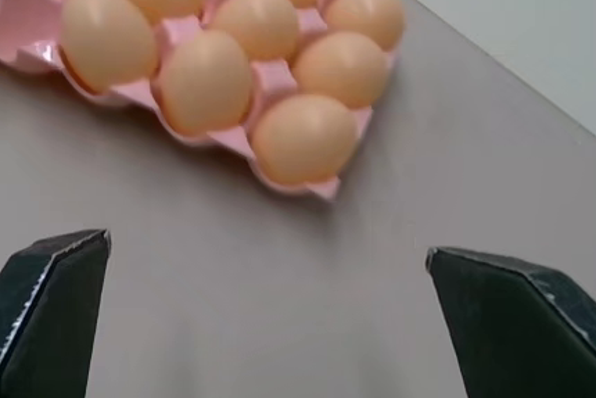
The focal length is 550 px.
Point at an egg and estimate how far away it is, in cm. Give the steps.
Location: (114, 60)
Edges: (61, 49), (146, 21)
Size in the image = √((146 − 61)² + (49 − 21)²) = 89 px
Real size ≈ 3.8 cm
Distance = focal length × real size ÷ size in the image = 550 × 3.8 ÷ 89 = 23.5 cm
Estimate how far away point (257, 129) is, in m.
0.236
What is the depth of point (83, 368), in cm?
8.6
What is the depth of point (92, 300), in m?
0.094
